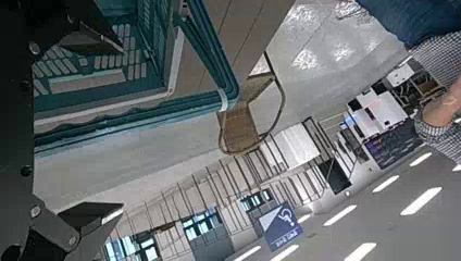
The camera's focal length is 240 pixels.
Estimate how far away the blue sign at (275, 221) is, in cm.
344.0
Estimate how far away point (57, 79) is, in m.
0.295
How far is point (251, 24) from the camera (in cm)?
52.8
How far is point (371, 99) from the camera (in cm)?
549.9
